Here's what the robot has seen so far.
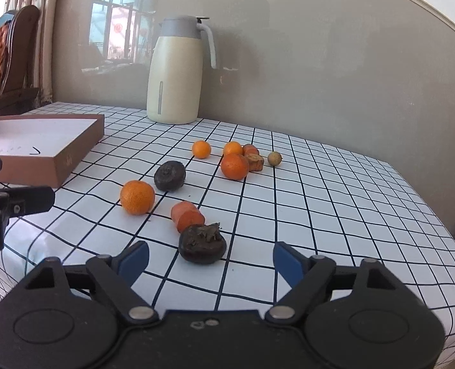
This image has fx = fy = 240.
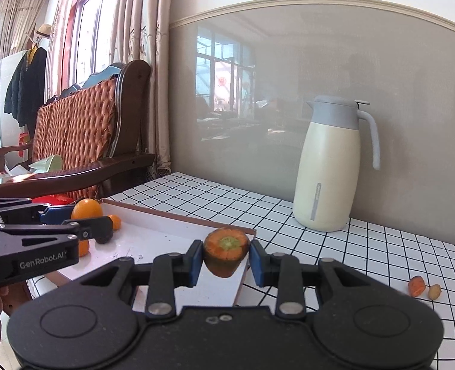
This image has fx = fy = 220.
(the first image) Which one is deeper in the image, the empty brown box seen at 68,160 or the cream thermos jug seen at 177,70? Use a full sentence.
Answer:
Given the cream thermos jug seen at 177,70 and the empty brown box seen at 68,160, the farther one from the lens is the cream thermos jug.
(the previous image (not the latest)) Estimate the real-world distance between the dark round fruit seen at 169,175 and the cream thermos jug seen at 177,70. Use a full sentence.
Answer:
Between the dark round fruit seen at 169,175 and the cream thermos jug seen at 177,70, the distance is 322 millimeters.
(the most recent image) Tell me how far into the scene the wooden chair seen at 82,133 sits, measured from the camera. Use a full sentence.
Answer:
The distance between the lens and the wooden chair seen at 82,133 is 760 millimeters.
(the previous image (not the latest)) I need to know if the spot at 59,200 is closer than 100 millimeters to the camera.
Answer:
No.
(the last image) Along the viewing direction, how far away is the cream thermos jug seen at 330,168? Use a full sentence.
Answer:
Relative to the camera, the cream thermos jug seen at 330,168 sits at a depth of 393 millimeters.
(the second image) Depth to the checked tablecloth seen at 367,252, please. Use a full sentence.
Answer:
The distance between the lens and the checked tablecloth seen at 367,252 is 358 millimeters.
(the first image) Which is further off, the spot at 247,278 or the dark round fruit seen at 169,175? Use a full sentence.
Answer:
In terms of distance to the camera, between the spot at 247,278 and the dark round fruit seen at 169,175 the larger belongs to the dark round fruit seen at 169,175.
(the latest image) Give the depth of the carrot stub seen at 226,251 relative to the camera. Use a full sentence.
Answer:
The estimated depth of the carrot stub seen at 226,251 from the camera is 127 millimeters.
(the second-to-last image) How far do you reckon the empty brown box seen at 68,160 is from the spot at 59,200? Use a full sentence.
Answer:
The actual distance between the empty brown box seen at 68,160 and the spot at 59,200 is close to 71 millimeters.
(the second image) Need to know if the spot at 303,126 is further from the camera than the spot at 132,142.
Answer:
No.
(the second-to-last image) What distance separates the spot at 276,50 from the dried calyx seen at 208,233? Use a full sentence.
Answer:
The vector from the spot at 276,50 to the dried calyx seen at 208,233 has a length of 554 millimeters.
